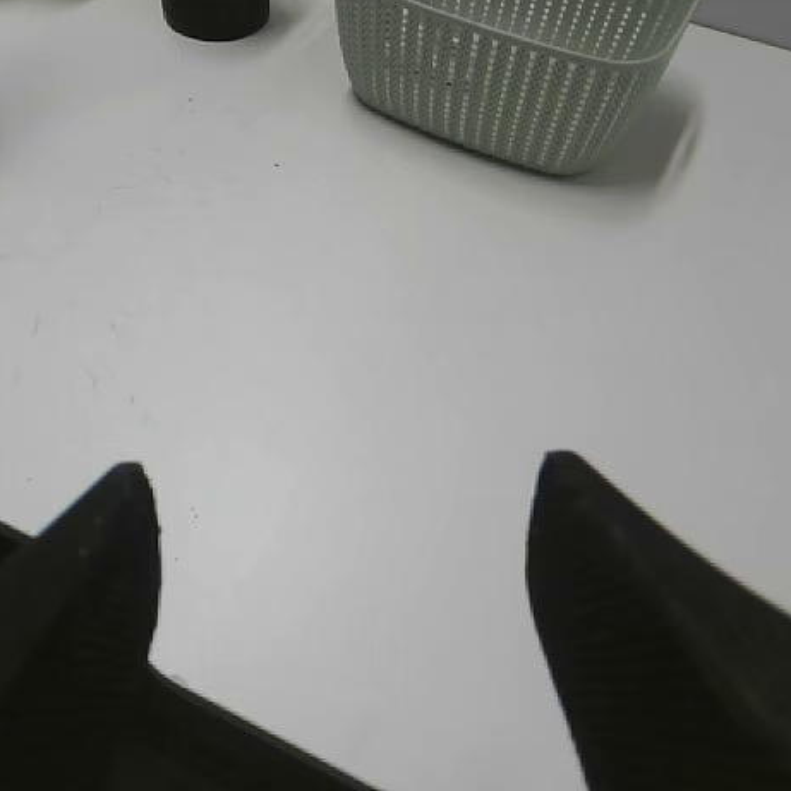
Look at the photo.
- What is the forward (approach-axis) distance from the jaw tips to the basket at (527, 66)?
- 14.9 inches
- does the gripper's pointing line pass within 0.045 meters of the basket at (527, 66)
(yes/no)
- no
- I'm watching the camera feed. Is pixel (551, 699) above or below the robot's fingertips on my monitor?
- below
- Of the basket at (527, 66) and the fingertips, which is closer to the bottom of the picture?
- the fingertips
